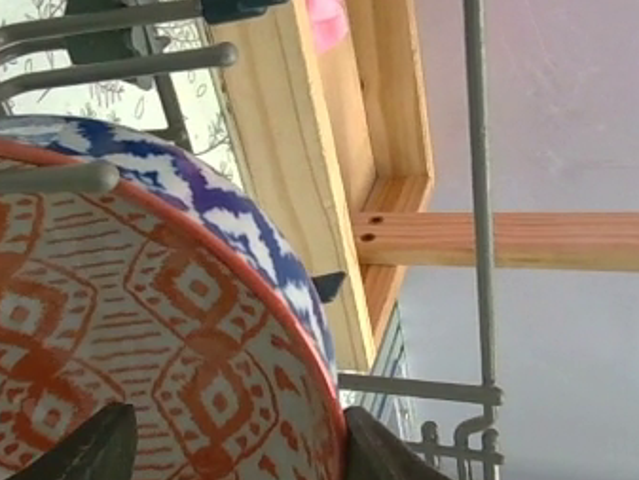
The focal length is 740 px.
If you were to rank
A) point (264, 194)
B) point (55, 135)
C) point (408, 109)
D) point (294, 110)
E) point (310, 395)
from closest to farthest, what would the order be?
point (55, 135), point (310, 395), point (294, 110), point (264, 194), point (408, 109)

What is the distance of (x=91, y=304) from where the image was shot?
0.156m

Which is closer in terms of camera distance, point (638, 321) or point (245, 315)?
point (245, 315)

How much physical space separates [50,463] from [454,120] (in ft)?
1.855

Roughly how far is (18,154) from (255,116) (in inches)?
11.41

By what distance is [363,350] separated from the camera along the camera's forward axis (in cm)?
47.2

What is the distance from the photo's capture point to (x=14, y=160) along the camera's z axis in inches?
4.37

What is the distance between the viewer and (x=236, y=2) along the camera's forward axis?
16.2cm

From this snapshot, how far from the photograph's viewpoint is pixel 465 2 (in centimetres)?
16.3

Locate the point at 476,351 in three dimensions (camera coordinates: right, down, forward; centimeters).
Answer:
(15.9, 11.5, 76.3)

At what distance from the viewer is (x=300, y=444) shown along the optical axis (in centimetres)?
14.5

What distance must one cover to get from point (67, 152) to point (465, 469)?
0.186 meters

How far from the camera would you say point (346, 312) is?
1.500 feet

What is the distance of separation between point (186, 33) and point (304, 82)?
62 millimetres

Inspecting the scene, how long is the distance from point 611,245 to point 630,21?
6.54 inches

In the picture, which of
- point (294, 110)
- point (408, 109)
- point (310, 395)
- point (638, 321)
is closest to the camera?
point (310, 395)

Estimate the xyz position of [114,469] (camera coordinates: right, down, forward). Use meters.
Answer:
(-0.032, 0.036, 0.109)

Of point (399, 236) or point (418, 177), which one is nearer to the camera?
point (399, 236)

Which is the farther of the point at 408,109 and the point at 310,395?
the point at 408,109

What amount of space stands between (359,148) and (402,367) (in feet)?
0.906

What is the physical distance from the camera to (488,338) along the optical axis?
0.211m

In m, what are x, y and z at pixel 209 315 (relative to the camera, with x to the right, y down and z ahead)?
(-0.023, 0.016, 0.150)

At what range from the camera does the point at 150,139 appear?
0.400 feet
